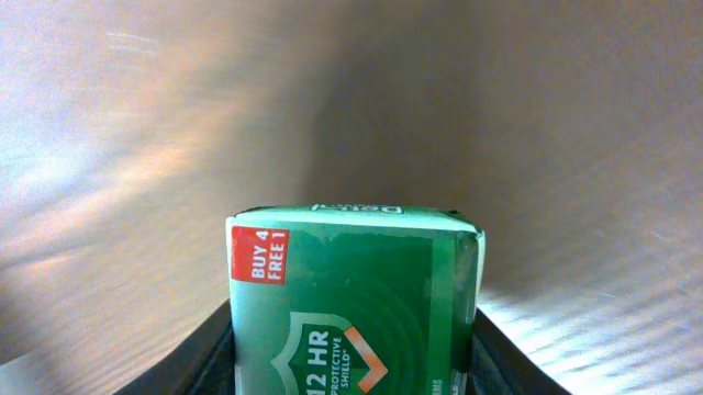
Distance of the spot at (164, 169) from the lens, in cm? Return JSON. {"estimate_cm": 14.3}
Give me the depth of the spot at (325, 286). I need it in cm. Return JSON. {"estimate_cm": 7.0}
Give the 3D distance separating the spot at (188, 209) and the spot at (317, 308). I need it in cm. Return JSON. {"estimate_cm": 9.4}
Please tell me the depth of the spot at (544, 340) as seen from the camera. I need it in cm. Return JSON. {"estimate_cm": 11.1}
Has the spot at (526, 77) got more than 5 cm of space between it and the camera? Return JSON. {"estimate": true}
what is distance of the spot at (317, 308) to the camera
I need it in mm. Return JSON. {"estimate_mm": 70}
